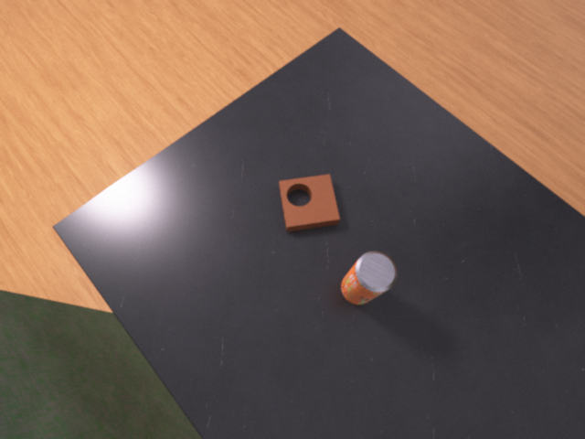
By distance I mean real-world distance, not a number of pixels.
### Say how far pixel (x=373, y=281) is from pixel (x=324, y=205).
approximately 19.2cm

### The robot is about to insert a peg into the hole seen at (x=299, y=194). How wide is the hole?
approximately 4.4cm

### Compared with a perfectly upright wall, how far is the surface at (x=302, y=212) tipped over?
approximately 90°

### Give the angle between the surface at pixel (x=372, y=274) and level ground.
approximately 0°

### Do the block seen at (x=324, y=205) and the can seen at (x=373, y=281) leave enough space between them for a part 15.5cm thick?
no

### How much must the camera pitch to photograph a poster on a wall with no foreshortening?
approximately 69°

